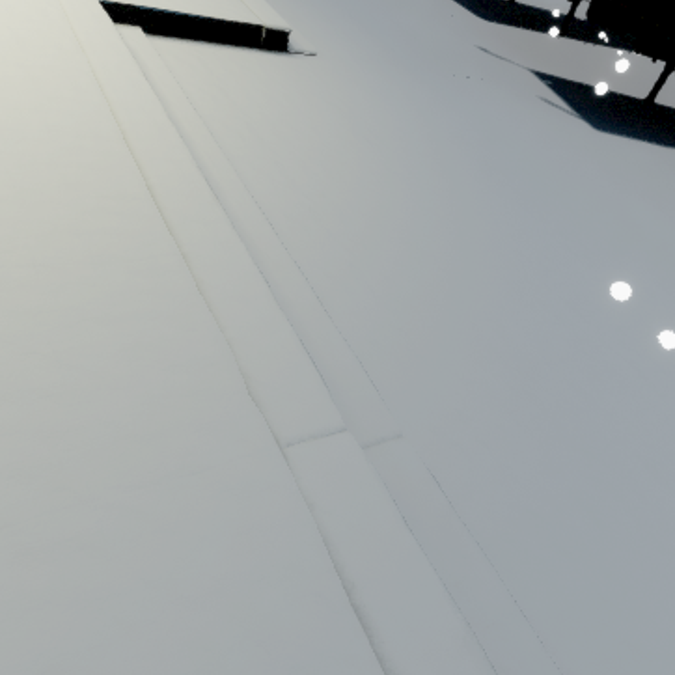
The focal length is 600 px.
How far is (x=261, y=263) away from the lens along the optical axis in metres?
3.61

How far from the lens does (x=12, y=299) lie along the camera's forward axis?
269 centimetres

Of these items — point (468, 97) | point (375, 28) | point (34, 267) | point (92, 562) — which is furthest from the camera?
point (375, 28)

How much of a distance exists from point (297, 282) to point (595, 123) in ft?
22.1

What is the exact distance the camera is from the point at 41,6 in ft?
16.2

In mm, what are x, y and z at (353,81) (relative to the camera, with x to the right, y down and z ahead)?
(195, -2947, 6569)

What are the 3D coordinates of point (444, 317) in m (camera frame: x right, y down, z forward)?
(0.72, -0.14, 3.88)

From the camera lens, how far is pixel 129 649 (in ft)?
6.17

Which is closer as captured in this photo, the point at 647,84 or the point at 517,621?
the point at 517,621

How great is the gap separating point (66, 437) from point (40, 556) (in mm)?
445

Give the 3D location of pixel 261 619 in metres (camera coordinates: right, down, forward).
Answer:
(-0.23, 0.89, 2.03)

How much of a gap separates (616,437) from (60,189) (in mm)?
3457

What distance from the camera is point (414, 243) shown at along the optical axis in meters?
4.43

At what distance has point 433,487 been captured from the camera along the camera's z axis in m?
2.81

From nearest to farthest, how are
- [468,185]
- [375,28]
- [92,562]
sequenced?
[92,562] → [468,185] → [375,28]

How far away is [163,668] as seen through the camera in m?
1.87

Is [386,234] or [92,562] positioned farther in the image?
[386,234]

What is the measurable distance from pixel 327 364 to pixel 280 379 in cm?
50

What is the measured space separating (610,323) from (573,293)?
1.18 feet

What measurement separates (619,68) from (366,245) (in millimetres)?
5361

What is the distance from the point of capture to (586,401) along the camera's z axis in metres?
3.66

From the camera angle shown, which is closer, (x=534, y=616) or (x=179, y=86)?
(x=534, y=616)

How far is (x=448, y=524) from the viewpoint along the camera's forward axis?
2.69 meters
